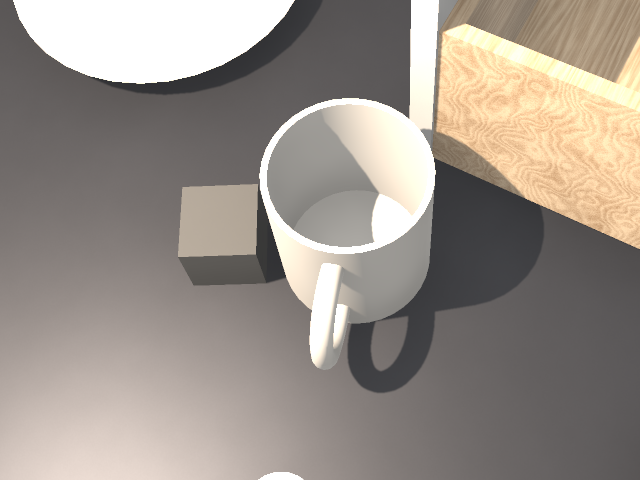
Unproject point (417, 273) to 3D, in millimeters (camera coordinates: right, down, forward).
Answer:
(46, 16, 440)

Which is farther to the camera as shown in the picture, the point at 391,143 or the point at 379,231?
the point at 379,231

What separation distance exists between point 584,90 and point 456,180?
0.127 m

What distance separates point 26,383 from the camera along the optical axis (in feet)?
1.513

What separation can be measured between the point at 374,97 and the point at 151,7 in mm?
143

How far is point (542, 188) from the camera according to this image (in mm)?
449

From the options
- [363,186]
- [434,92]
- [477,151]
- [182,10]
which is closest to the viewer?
[434,92]

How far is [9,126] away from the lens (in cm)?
52.4

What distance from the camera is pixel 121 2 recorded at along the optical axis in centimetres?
54.8

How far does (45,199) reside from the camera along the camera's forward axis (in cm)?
50.3

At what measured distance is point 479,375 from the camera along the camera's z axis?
445mm

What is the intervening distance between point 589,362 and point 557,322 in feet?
0.079

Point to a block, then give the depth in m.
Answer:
[223, 235], 0.444 m

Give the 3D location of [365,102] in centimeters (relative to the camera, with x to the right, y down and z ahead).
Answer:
(2.0, -6.0, 41.0)

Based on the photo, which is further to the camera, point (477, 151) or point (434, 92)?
point (477, 151)

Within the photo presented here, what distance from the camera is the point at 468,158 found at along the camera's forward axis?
46.2 cm

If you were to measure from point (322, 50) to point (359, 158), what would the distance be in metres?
0.101

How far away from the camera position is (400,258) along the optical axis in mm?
403
